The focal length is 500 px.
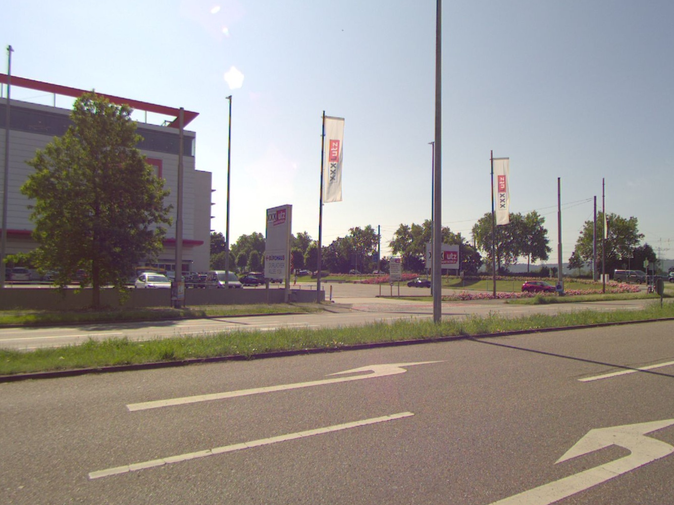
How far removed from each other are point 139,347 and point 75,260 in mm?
20548

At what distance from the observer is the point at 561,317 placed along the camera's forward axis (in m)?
13.2

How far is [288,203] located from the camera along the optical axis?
1159 inches

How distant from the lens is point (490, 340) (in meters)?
9.85

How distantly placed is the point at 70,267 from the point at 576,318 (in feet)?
72.2

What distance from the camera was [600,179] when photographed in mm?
47863

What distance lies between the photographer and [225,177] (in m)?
34.4

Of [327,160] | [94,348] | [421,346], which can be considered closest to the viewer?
[94,348]

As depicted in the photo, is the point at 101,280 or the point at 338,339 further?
the point at 101,280

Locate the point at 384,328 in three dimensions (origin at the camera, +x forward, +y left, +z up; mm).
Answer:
(10075, -963, -1488)

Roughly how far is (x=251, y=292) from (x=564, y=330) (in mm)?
25879

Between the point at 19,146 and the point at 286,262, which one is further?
the point at 19,146

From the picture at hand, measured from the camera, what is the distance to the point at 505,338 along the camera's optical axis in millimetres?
10203

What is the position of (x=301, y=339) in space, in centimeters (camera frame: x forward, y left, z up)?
(868, 63, -147)

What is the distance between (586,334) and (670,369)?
12.6 feet

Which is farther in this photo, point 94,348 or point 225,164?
point 225,164

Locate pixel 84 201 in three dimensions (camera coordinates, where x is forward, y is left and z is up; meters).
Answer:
(23.99, 12.08, 2.36)

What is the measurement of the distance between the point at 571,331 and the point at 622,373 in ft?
15.5

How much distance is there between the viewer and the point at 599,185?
4802cm

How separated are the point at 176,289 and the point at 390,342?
17.9 metres

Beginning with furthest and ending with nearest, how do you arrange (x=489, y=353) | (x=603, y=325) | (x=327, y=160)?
(x=327, y=160)
(x=603, y=325)
(x=489, y=353)

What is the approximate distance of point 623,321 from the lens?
13.8 metres

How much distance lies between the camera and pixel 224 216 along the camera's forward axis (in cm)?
3430
